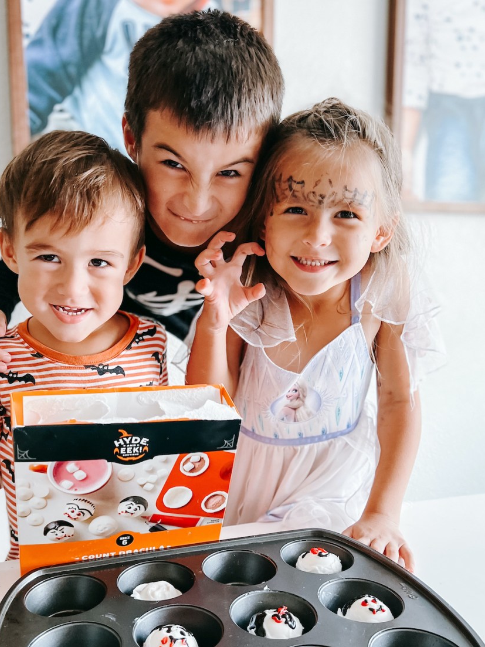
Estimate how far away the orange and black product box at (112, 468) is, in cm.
63.2
